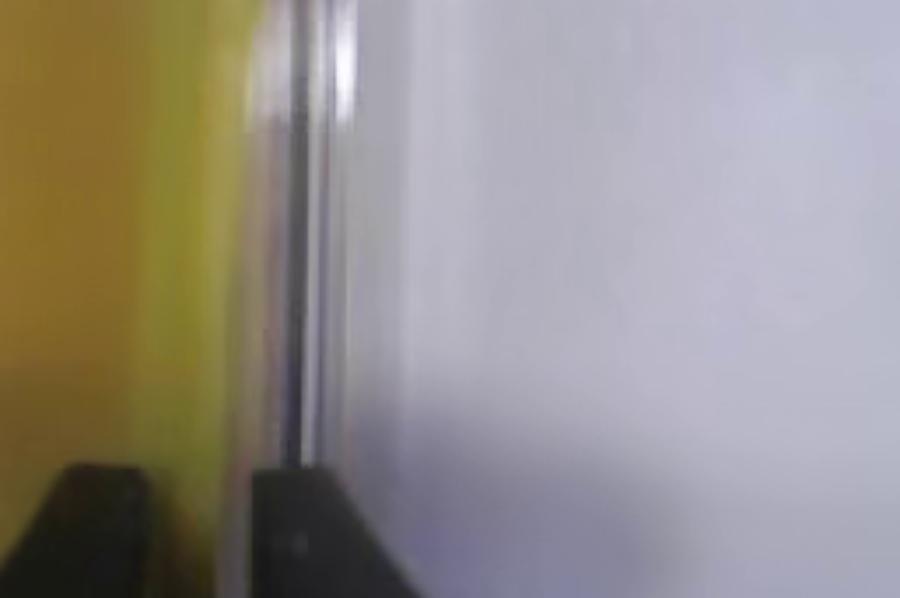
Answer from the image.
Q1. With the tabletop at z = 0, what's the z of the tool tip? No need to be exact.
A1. The drop is 67 mm.

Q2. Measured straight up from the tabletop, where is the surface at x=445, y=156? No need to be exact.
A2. It's 0 mm up.

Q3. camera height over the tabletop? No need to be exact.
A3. The camera is at 183 mm.

